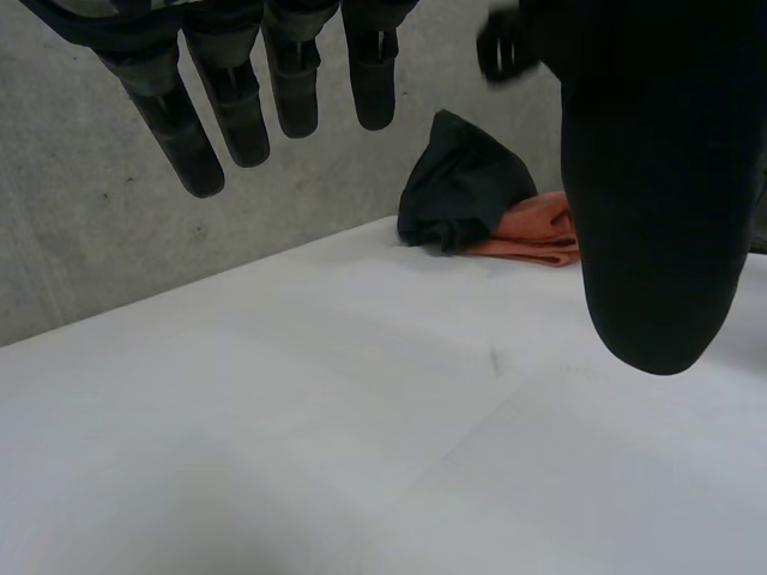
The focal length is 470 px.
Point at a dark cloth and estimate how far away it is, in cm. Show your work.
Location: (467, 179)
Opposite edges: (445, 251), (492, 139)
Apparent size = sqrt((492 - 445)**2 + (251 - 139)**2) = 121 px
Physical size ~ 19.6 cm
Distance = focal length * physical size / apparent size = 470 * 19.6 / 121 = 76.1 cm
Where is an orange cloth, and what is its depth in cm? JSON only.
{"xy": [533, 232], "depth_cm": 62.4}
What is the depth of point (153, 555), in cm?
26.6
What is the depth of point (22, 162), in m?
0.554
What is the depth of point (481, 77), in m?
1.146
